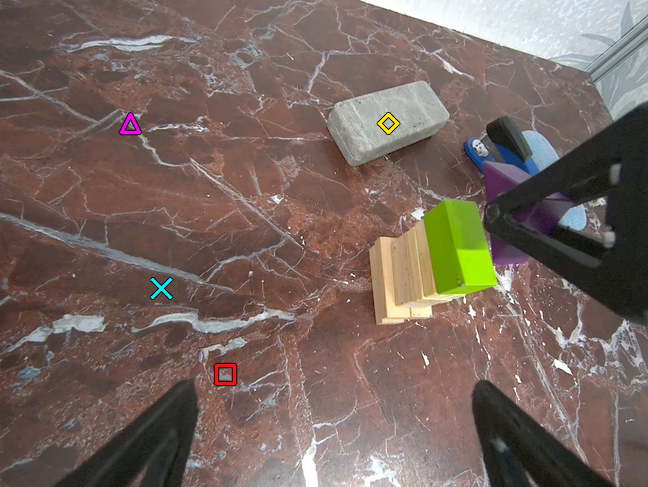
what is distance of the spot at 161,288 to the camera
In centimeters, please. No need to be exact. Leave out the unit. 24
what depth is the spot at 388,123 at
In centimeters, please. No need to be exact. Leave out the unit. 33
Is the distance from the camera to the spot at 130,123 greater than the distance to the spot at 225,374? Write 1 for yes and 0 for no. 1
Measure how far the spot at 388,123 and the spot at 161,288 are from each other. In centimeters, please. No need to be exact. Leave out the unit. 29
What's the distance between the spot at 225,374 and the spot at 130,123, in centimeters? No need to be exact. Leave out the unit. 24
